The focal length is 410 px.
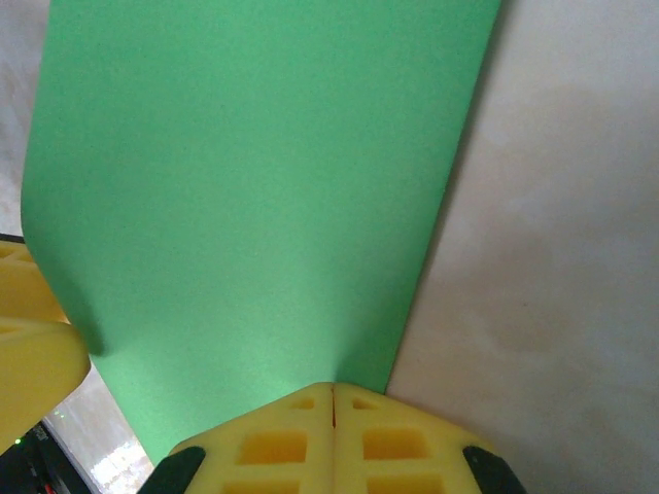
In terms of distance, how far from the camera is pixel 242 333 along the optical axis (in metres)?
0.099

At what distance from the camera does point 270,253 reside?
87mm

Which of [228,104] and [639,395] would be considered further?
[228,104]

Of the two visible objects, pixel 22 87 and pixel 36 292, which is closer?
pixel 36 292

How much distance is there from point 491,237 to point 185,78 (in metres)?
0.067

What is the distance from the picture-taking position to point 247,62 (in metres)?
0.075

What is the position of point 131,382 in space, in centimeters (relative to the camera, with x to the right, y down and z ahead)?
(-6.3, 4.2, 12.8)

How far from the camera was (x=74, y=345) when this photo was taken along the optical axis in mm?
99

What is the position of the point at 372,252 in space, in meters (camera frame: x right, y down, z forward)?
(0.008, 0.000, 0.075)

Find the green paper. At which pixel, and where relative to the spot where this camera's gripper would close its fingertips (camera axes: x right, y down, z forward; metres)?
(248, 175), offset (-0.017, -0.051, -0.010)

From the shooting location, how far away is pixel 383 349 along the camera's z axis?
81 millimetres

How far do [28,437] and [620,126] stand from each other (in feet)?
1.466

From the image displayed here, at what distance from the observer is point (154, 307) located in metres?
0.110

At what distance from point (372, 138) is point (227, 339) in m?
0.063

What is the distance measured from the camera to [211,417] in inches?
4.57

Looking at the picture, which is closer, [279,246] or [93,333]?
[279,246]

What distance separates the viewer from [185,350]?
4.39 inches

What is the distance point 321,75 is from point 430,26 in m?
0.019
